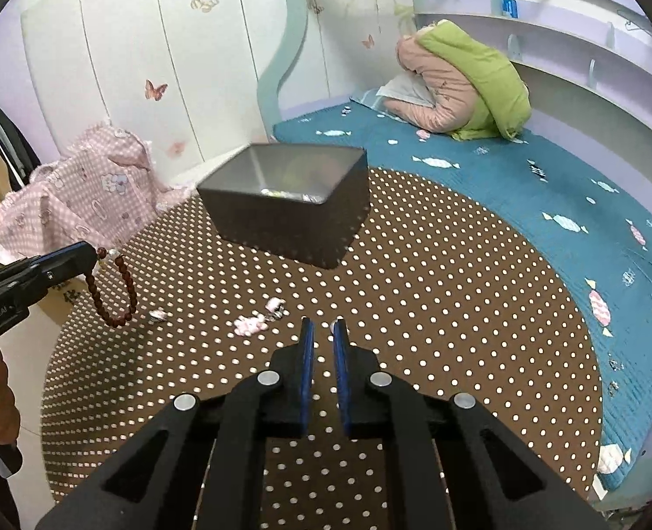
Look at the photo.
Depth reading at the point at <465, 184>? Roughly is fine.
Approximately 760 millimeters.
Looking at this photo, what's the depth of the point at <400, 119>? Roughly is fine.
Looks like 1188 millimeters.
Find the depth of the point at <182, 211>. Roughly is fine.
I'd estimate 344 millimeters.
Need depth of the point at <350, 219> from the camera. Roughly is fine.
Maybe 229 millimeters.
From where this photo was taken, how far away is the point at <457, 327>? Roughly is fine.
I'd estimate 175 millimeters.
